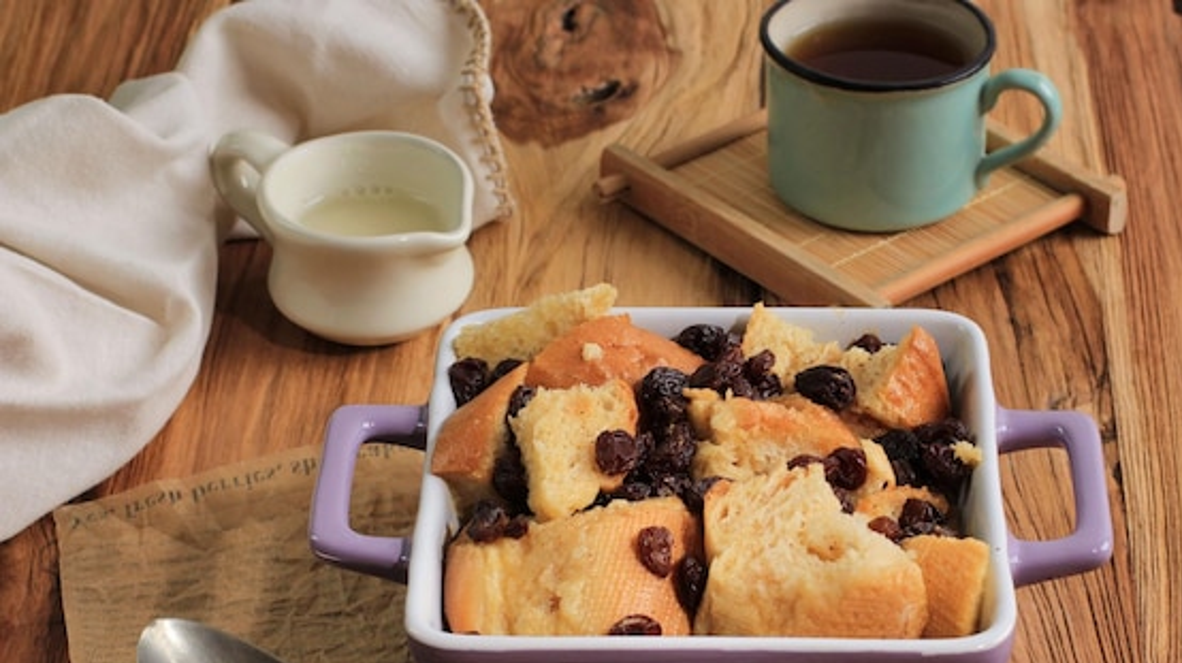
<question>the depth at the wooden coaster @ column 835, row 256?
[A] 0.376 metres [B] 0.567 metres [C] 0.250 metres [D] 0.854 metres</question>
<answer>[D]</answer>
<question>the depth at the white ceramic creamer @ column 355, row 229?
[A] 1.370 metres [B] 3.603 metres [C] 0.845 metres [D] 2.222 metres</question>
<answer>[C]</answer>
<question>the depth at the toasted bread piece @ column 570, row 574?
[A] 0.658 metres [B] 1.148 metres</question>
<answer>[A]</answer>
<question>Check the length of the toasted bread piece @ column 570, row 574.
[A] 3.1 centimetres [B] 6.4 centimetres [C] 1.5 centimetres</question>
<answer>[B]</answer>
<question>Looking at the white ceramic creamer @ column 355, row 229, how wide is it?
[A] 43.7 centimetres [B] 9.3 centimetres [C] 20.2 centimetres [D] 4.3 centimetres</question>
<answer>[B]</answer>
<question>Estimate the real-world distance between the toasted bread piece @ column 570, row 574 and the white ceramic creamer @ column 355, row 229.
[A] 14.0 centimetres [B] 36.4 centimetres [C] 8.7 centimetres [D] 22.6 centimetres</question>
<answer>[D]</answer>
